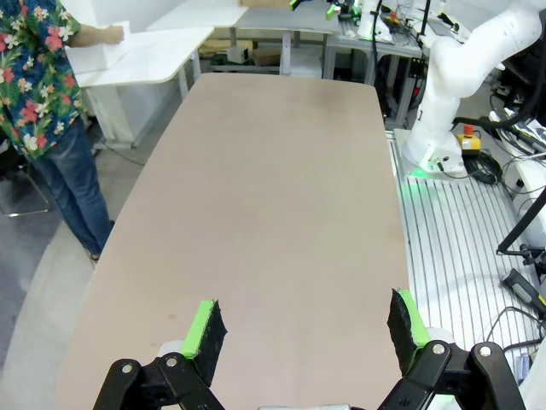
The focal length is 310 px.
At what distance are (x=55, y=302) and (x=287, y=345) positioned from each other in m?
1.566

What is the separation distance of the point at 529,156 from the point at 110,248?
4.195 ft

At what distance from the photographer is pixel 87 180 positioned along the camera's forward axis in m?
1.119

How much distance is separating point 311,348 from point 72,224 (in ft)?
4.437

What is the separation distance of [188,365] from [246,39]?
2.797 meters

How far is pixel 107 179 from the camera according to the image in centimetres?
193.1

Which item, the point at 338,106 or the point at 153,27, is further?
the point at 153,27

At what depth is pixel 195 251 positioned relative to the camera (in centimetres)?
57.1

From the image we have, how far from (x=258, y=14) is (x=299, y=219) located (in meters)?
1.750

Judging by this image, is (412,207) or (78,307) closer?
(412,207)

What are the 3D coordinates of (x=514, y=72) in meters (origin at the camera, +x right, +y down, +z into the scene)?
(2.026, -1.170, 1.847)

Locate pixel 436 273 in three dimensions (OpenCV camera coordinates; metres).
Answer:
(0.403, 0.156, 0.689)

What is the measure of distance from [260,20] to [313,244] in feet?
5.384

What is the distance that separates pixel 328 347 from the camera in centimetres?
46.0

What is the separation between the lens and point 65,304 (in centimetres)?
137.1

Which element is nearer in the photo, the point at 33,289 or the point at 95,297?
the point at 95,297

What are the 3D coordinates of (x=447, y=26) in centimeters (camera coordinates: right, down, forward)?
(141.3, -150.4, 193.2)

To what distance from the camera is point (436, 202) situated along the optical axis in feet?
2.716

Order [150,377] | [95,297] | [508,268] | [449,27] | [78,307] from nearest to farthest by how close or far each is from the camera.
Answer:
[150,377] < [95,297] < [508,268] < [78,307] < [449,27]

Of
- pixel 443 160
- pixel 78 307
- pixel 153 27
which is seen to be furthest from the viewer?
pixel 153 27

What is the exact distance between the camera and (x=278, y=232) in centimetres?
59.8

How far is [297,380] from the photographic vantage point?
1.399ft

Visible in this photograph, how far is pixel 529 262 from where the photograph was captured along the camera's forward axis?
596 millimetres
